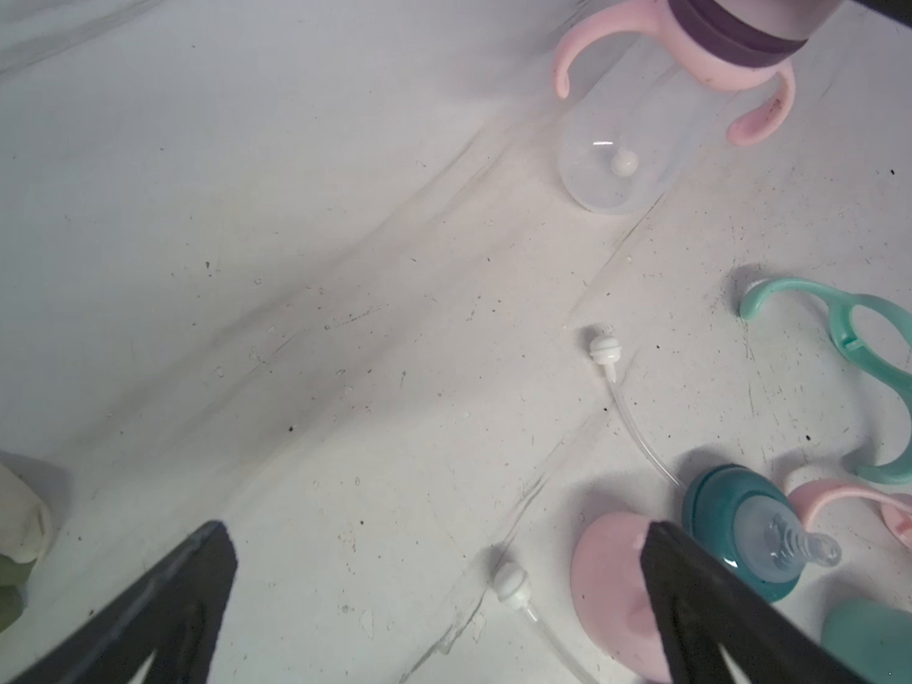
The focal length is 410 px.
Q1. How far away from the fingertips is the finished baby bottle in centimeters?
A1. 21.9 centimeters from the fingertips.

